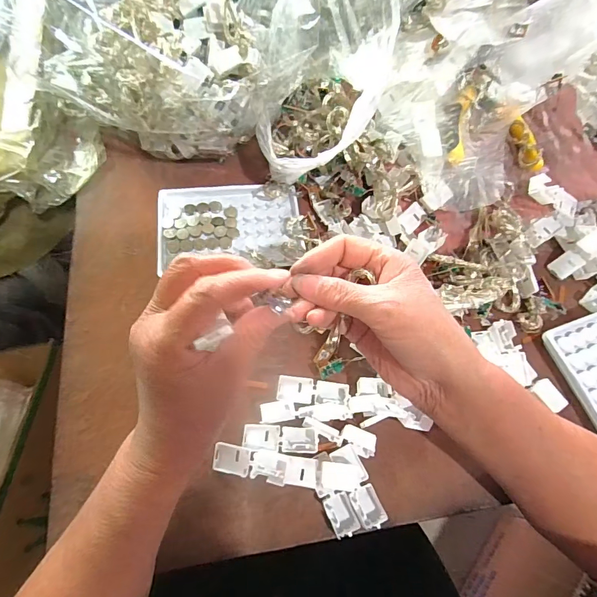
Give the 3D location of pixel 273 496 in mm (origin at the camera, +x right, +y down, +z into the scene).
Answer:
(-18, 142, 283)

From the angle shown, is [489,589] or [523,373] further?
[489,589]

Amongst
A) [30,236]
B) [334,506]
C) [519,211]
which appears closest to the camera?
[334,506]

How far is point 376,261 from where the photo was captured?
250mm

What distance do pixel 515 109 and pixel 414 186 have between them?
11.9 cm

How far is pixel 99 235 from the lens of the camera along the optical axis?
36.1cm

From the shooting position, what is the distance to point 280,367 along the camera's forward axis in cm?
33.1

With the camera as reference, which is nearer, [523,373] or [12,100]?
[523,373]

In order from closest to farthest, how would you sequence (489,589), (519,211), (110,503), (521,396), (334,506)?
(110,503)
(521,396)
(334,506)
(519,211)
(489,589)

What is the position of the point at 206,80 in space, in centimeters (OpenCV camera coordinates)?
(-7.7, -18.3, 33.1)

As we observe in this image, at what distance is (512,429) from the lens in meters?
0.23

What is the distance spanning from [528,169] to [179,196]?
33.0cm

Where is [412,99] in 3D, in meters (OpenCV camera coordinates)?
(0.107, -0.186, 0.370)

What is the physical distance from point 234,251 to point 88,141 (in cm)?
19.7

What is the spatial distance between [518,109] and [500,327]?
201mm

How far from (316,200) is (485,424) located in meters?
0.25

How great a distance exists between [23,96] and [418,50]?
1.236 ft

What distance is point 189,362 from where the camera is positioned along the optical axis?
198 millimetres

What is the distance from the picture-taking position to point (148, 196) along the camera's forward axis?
15.12 inches

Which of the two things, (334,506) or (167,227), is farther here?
(167,227)

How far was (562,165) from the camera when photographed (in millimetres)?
385

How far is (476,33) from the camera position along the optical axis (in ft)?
1.15

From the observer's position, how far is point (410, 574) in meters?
0.48
